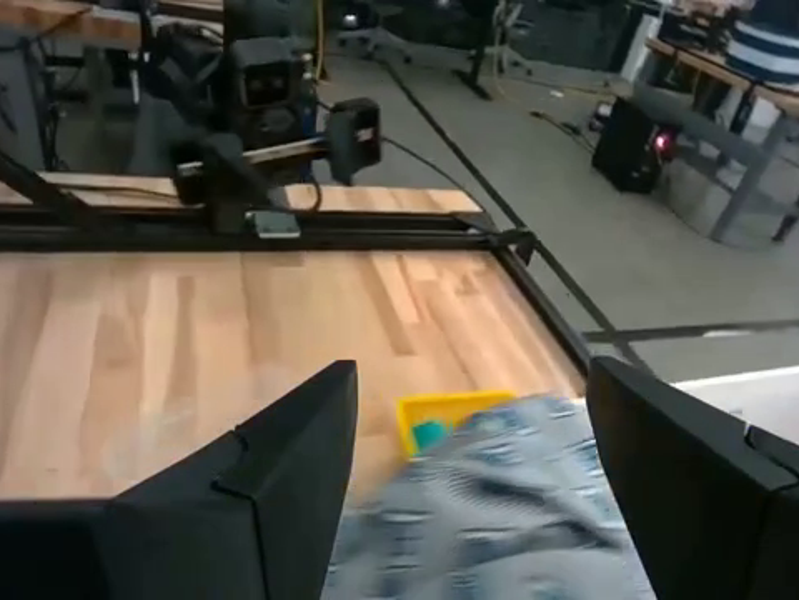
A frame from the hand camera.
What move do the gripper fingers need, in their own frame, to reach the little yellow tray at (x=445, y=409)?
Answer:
0.002 metres left, 0.199 metres down, 0.312 metres forward
